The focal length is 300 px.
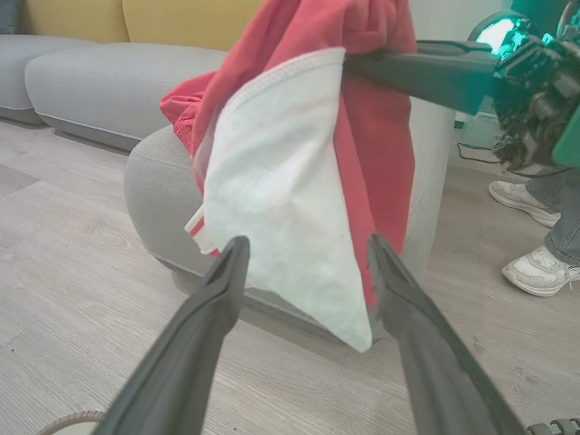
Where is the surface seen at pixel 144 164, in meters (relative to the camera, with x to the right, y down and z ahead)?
(-0.268, -0.099, 0.561)

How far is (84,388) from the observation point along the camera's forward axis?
1.832 feet

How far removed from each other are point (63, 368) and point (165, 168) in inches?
17.13

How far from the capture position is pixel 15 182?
114.7 centimetres

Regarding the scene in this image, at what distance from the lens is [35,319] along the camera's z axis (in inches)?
26.56

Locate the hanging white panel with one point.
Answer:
(289, 180)

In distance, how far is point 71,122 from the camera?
4.437ft

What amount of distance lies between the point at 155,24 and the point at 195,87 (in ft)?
4.944

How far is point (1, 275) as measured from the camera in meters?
0.780

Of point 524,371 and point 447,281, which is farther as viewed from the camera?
point 447,281

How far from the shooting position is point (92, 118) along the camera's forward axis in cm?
126.2

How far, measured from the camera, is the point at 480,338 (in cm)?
61.5

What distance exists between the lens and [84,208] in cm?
101.5

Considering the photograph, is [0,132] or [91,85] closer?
[91,85]

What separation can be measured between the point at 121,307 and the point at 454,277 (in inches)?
32.33

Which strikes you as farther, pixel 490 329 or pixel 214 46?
pixel 214 46

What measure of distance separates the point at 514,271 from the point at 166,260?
0.836 meters

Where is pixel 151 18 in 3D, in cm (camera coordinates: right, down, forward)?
(-75.4, -108.7, 160.3)
